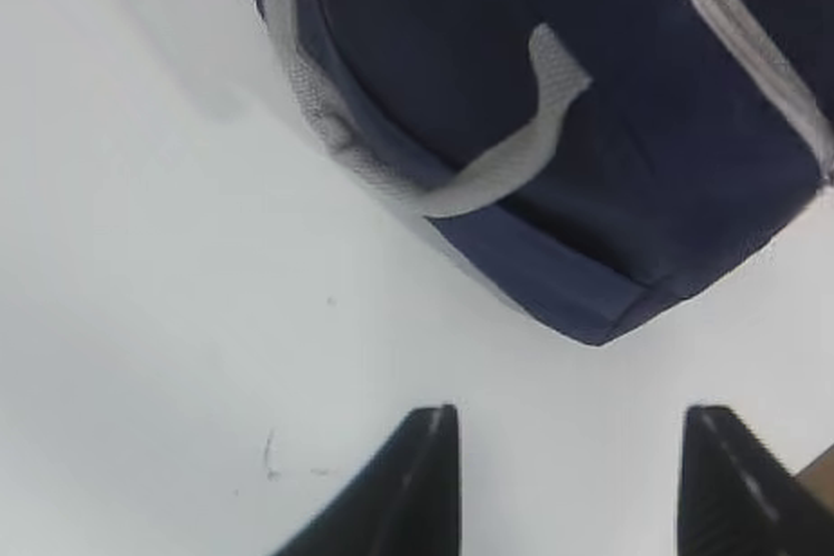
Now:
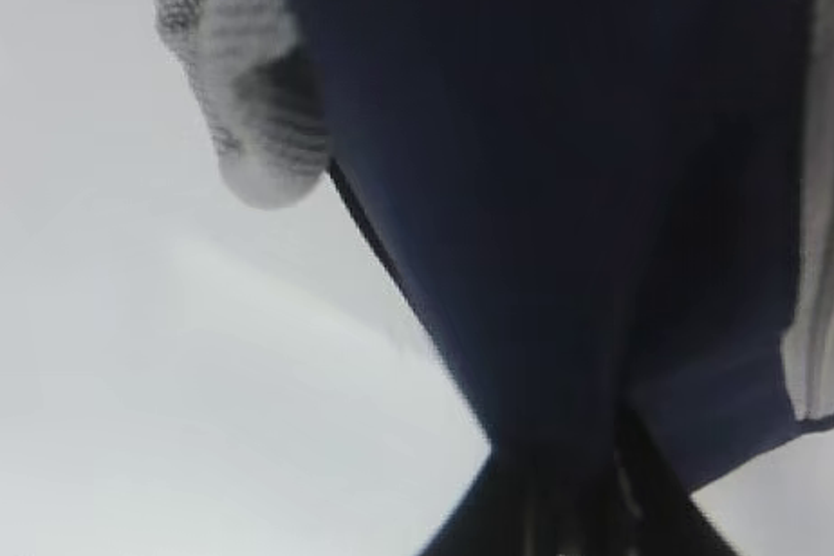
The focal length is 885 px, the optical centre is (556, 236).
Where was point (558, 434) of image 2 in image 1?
on the gripper
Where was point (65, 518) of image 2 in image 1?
out of view
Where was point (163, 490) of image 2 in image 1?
out of view
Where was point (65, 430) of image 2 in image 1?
out of view
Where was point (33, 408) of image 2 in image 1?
out of view
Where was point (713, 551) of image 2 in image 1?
on the gripper
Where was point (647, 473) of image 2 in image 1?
on the gripper
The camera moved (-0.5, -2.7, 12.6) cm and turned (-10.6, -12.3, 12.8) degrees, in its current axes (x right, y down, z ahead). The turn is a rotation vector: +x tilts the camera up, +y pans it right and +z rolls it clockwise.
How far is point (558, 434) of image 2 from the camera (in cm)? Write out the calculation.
In image 1: it moves with the camera, so can't triangulate
Depth ≈ 10.3 cm
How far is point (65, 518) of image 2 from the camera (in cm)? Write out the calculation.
In image 1: out of view, so can't triangulate
Depth ≈ 28.2 cm
